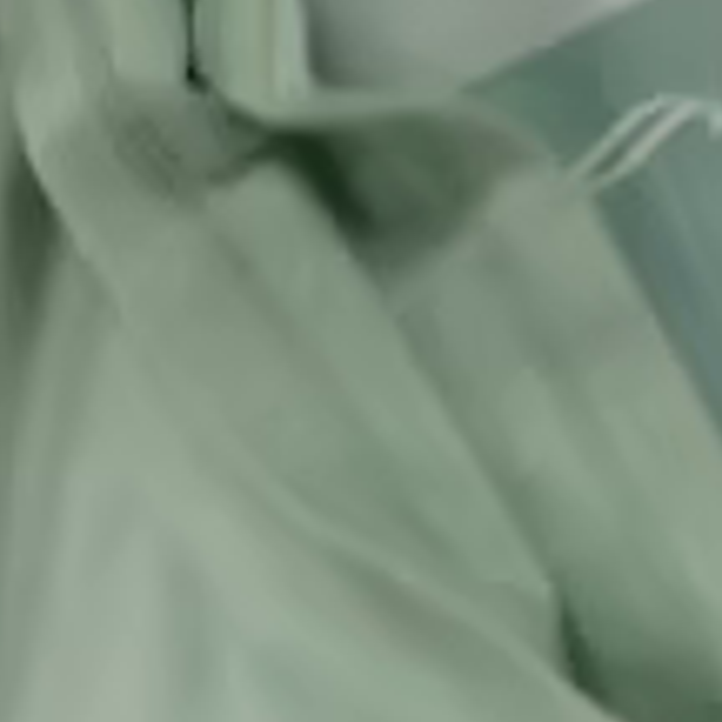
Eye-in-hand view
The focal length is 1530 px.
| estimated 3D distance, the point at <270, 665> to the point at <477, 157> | 10.4 centimeters. |
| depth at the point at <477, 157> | 25.2 centimeters. |
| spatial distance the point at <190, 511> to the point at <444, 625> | 5.6 centimeters. |
